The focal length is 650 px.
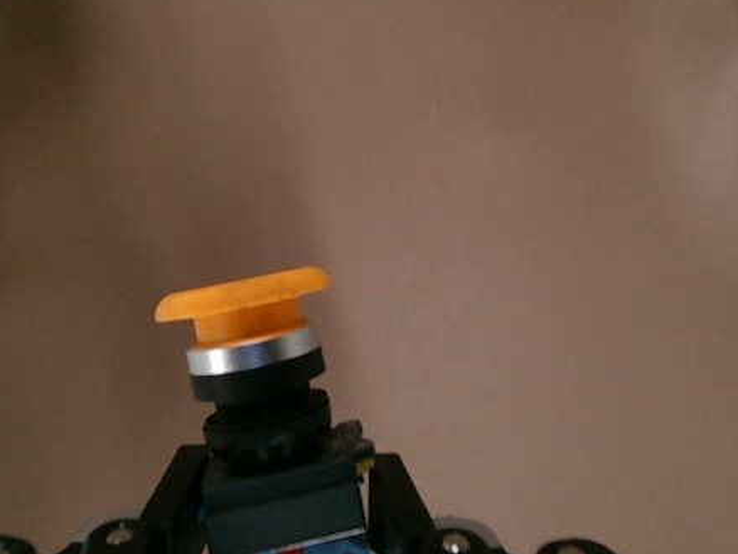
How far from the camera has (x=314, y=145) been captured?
434mm

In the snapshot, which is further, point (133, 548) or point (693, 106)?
point (693, 106)

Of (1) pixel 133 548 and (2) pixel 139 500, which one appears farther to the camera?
(2) pixel 139 500

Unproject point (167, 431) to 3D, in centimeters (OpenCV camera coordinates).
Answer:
(-13.4, 10.3, 43.0)

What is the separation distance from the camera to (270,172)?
433mm

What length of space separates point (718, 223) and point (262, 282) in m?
0.393

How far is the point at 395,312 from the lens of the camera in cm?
43.6

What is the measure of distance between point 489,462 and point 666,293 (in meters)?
0.162

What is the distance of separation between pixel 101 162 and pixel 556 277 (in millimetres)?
315

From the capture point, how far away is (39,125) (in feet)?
1.404

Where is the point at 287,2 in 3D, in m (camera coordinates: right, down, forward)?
(-0.056, -0.187, 0.433)

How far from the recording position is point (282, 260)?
43.3 cm

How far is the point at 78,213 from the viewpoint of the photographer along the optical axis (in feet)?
1.406

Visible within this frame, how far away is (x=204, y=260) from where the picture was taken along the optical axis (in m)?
0.432

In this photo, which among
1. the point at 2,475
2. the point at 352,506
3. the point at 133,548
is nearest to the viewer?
the point at 133,548

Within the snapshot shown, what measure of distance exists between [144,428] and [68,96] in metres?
0.230

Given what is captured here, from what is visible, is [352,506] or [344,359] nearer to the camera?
[352,506]

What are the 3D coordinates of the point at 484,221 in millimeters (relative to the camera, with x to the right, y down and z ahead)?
(76, -37, 438)

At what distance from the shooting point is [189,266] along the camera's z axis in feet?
1.414

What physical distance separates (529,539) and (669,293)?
187 mm

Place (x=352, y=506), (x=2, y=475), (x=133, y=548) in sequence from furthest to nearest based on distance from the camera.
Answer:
1. (x=2, y=475)
2. (x=352, y=506)
3. (x=133, y=548)

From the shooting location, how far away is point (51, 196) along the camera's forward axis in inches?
16.85

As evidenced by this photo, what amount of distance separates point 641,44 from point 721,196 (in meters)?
0.116
